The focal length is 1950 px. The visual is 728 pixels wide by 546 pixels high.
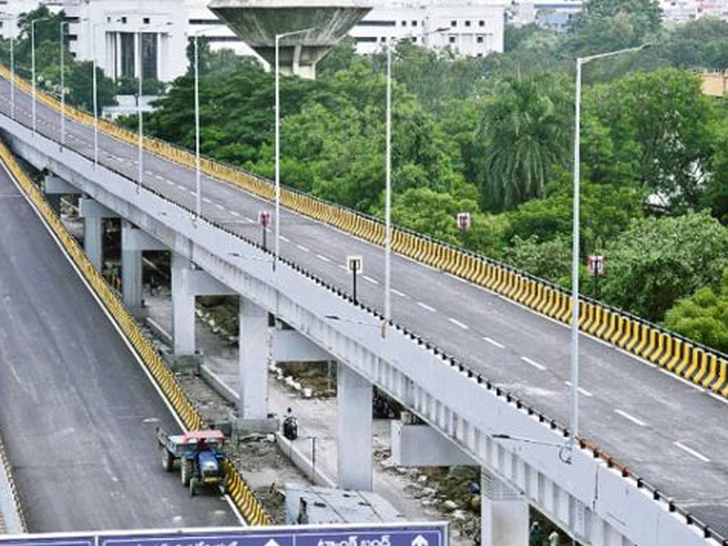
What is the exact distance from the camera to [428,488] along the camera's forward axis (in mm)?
73001

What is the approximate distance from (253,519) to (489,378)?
11894 millimetres

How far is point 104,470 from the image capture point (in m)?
70.8

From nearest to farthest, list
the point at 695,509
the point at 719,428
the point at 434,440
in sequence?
1. the point at 695,509
2. the point at 719,428
3. the point at 434,440

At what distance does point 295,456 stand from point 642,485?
40.1m

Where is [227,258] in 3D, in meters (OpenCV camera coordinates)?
(-5.59, -0.60, 79.69)

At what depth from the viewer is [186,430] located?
7600 cm

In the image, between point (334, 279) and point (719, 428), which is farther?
point (334, 279)

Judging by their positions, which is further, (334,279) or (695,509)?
(334,279)

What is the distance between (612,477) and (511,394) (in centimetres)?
1212

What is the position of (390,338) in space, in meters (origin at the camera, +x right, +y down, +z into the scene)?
(0.77, 1.93, 57.61)

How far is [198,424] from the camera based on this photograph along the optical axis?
244 feet

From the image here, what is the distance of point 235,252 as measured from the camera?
78315 mm

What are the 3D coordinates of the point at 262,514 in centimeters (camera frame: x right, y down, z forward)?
(-322, 767, 6194)

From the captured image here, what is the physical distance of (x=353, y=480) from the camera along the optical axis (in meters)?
68.8

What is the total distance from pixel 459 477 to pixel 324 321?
1217cm

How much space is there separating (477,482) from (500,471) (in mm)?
24393

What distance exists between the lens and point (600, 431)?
48.4 meters

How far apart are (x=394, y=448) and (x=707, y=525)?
18901 mm

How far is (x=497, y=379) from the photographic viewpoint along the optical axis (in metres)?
54.8

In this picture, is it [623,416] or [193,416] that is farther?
[193,416]

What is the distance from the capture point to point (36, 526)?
6299 cm

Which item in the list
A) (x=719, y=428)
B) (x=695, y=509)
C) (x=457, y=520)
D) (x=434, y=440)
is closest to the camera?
(x=695, y=509)
